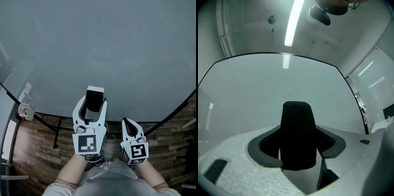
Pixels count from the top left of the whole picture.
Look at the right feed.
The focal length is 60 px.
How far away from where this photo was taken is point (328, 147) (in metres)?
0.060

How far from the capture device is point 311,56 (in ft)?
6.820

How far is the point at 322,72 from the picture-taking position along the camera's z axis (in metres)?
0.327

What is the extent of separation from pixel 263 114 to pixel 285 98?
79 mm

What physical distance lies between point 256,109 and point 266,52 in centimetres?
39.6

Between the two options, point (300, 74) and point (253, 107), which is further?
point (300, 74)

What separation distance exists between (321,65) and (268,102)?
1.407ft

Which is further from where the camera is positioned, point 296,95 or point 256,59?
point 256,59

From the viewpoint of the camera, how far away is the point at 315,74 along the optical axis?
295 millimetres

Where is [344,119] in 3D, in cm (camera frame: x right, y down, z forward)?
(21.0, 9.6, 20.0)

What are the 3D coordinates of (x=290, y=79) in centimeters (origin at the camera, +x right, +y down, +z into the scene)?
(-2.5, -7.9, 23.2)

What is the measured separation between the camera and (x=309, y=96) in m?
0.212

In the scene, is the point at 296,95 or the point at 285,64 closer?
the point at 296,95

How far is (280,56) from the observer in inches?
12.47

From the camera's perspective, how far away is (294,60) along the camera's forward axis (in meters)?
0.322

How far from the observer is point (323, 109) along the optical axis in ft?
0.654

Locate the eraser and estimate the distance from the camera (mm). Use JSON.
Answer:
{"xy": [297, 130], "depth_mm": 92}

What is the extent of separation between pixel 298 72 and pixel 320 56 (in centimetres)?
269.3
